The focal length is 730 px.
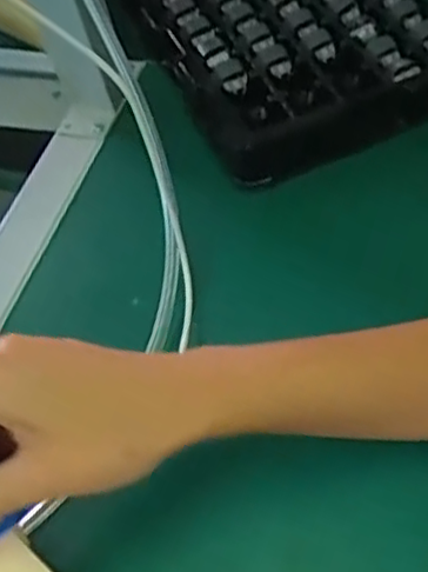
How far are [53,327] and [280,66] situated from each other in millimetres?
260

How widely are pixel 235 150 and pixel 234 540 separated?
28.0 cm

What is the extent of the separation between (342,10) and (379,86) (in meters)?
0.10

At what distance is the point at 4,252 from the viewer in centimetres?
55.4

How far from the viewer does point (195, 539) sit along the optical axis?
0.37 meters

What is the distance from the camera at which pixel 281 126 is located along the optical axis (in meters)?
0.53

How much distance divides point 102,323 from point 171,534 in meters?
0.16

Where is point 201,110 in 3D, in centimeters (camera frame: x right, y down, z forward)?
(-0.6, -12.4, 56.9)

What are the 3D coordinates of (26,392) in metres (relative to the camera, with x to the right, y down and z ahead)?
(-0.079, 0.047, 0.323)

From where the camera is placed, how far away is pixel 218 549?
362 mm

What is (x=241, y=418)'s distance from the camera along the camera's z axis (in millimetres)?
336

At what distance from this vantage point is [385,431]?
362 mm

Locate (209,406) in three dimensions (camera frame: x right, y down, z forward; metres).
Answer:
(-0.002, 0.056, 0.333)

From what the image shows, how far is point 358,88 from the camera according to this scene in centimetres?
54.8

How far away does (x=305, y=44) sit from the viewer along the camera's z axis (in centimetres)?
59.0

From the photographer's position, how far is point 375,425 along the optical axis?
0.36 meters
